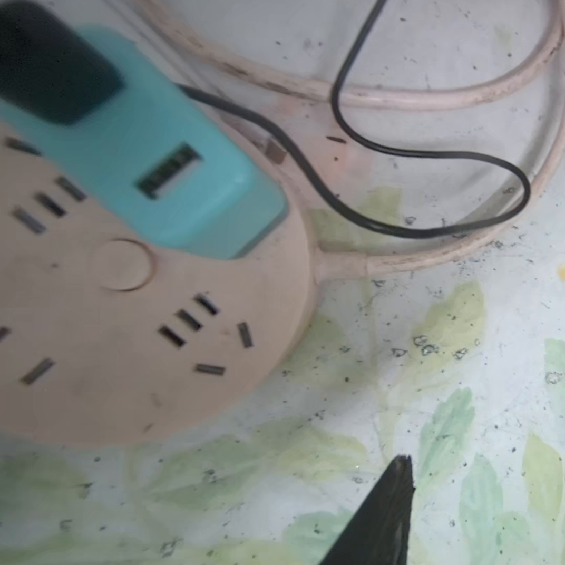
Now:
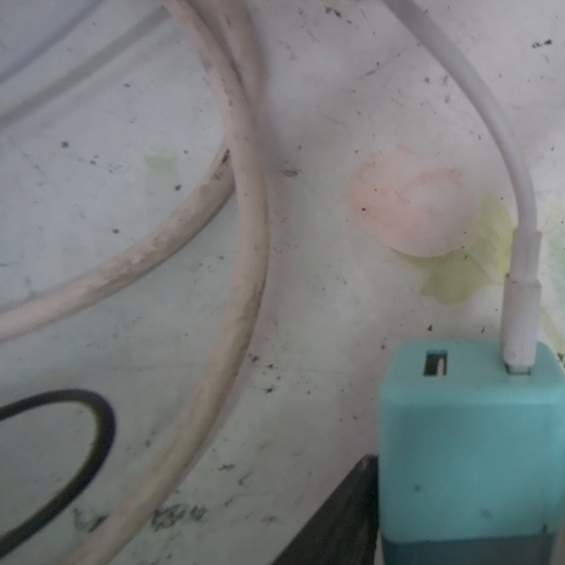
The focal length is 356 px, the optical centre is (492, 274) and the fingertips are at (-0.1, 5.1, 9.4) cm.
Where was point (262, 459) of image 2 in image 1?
[531, 230]
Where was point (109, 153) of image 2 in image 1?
[476, 14]
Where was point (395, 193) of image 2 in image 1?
out of view
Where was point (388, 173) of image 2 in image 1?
out of view
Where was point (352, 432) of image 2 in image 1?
out of view
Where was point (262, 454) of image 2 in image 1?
[531, 227]
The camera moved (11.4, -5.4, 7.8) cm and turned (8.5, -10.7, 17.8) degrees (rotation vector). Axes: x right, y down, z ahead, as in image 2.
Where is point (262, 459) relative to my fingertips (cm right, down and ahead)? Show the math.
Match in image 1: (531, 230)
Lens distortion: small
Without the rotation = (531, 230) rotated by (-8.5, 10.7, -17.8) degrees = (591, 261)
Parallax in x = 591 - 262 = 329 px
Pixels from centre = 591 - 492 = 99 px
Depth = (focal length * move right - pixels from centre * move ahead) / parallax = (356 * 11.4 - 99 * 7.8) / 329 = (4058.4 - 772.2) / 329 = 3286.2 / 329 = 10.0 cm
Right of the camera ≈ -6.5 cm
Down from the camera ≈ 4.9 cm
From the fingertips = (right, down, depth) - fingertips = (-6.5, 4.9, 10.0) - (-0.1, 5.1, 9.4) = (-6.4, -0.2, 0.6) cm
Between the fingers? no
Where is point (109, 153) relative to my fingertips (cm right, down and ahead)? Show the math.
Match in image 1: (476, 14)
Lens distortion: small
Without the rotation = (476, 14) rotated by (-8.5, 10.7, -17.8) degrees = (476, 95)
Parallax in x = 476 - 109 = 367 px
Pixels from centre = 476 - 492 = -16 px
Depth = (focal length * move right - pixels from centre * move ahead) / parallax = (356 * 11.4 - (-16) * 7.8) / 367 = (4058.4 - (-124.8)) / 367 = 4183.2 / 367 = 11.4 cm
Right of the camera ≈ -12.3 cm
Down from the camera ≈ -3.6 cm
From the fingertips = (right, down, depth) - fingertips = (-12.3, -3.6, 11.4) - (-0.1, 5.1, 9.4) = (-12.2, -8.7, 2.0) cm
Between the fingers? no
